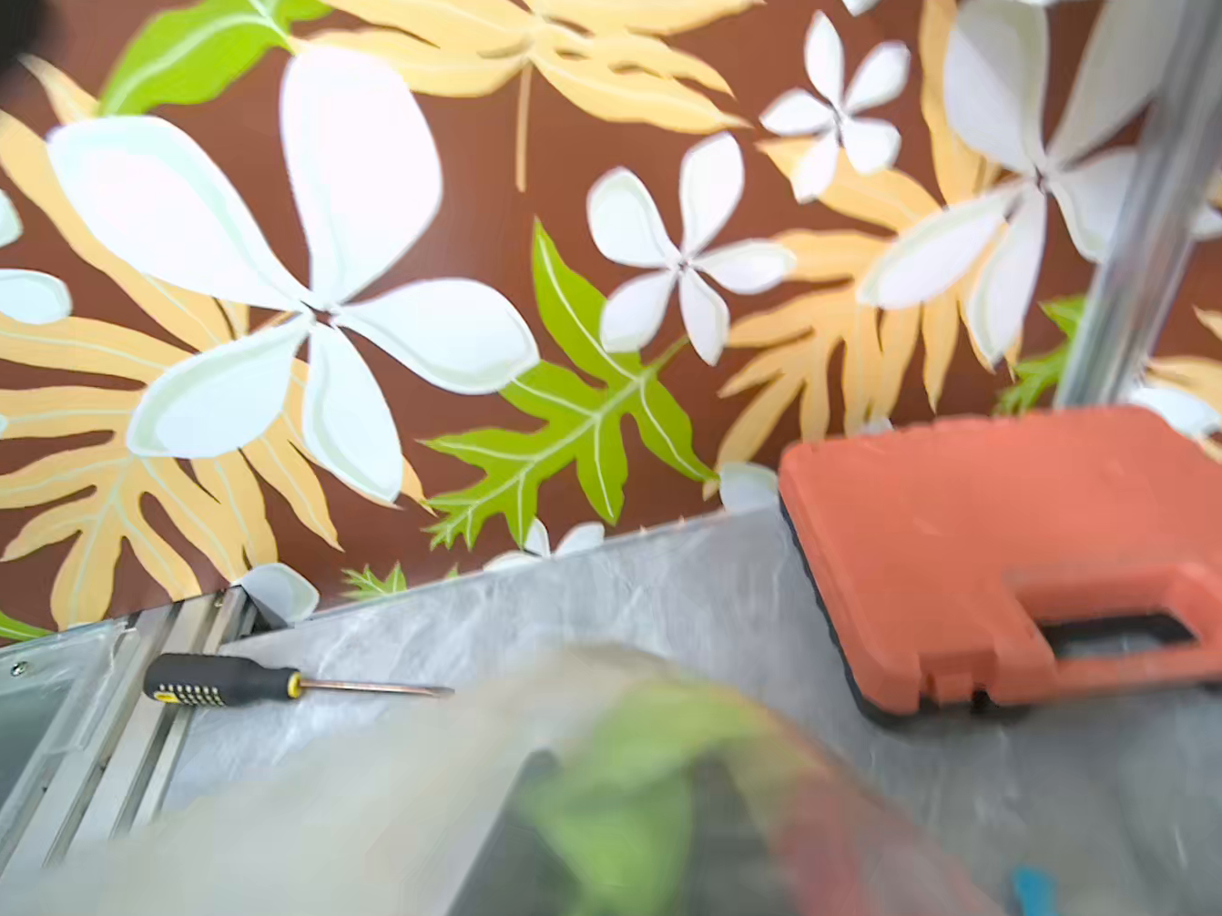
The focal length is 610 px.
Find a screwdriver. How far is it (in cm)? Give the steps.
Pixel: (188, 679)
Edge pixels: (144, 676), (450, 694)
Span in pixels = sqrt((450 - 144)**2 + (694 - 676)**2) = 307 px
True span ~ 19.1 cm
Distance = focal length * true span / span in pixels = 610 * 19.1 / 307 = 38.0 cm
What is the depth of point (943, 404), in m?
0.540
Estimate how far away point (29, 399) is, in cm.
36.2
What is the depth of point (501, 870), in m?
0.072
